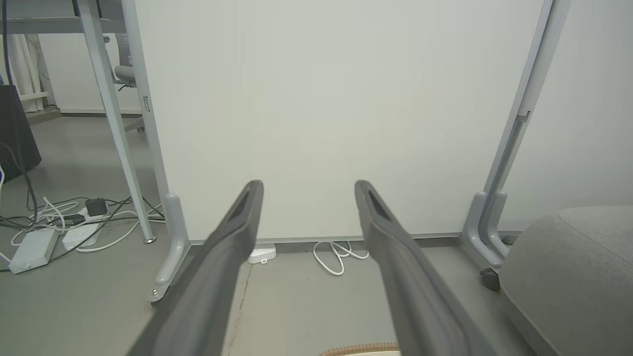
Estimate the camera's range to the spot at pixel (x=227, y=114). 611mm or so.
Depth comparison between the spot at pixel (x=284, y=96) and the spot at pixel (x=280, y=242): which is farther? The spot at pixel (x=280, y=242) lies farther out.
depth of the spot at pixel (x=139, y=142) Approximately 1878mm.
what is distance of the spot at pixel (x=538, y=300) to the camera Estimated at 480mm.
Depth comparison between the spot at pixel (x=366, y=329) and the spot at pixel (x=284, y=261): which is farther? That's the spot at pixel (x=284, y=261).
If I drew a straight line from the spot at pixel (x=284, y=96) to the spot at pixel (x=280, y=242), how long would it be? Around 461mm.
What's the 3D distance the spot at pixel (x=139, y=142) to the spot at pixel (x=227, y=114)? Roughly 1735mm in a straight line.
